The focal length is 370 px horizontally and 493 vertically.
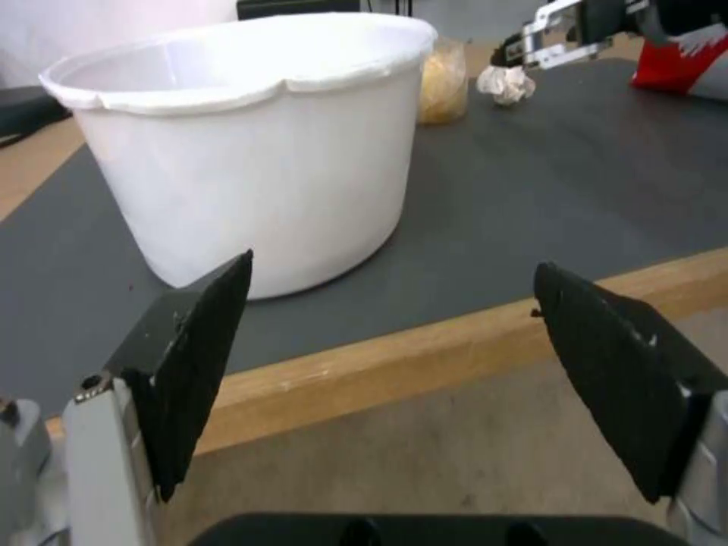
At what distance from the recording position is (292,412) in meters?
0.176

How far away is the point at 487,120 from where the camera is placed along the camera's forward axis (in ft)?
1.329

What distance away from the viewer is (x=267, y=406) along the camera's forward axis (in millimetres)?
171

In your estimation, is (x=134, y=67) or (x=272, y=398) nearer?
(x=272, y=398)

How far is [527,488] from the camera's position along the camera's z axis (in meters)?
0.966

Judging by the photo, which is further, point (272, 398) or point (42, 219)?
point (42, 219)

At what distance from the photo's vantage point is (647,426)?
0.080m

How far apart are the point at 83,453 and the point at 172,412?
0.060 ft

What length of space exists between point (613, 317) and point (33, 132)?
0.694 metres

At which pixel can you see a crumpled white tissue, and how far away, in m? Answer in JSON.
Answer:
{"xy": [506, 82], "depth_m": 0.424}

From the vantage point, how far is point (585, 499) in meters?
0.939

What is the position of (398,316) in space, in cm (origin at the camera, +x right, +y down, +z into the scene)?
(1.9, 1.6, 19.5)

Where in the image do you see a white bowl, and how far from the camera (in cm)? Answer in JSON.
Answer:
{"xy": [250, 152], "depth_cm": 15.8}

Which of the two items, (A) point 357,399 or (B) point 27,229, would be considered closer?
(A) point 357,399

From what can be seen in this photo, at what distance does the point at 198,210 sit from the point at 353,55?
0.188m

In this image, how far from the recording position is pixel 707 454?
0.230 ft

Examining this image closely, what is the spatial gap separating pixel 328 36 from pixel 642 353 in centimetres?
30.2

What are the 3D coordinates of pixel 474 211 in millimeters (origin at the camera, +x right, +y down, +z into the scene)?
(81, -35, 268)

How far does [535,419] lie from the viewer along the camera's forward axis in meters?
1.103
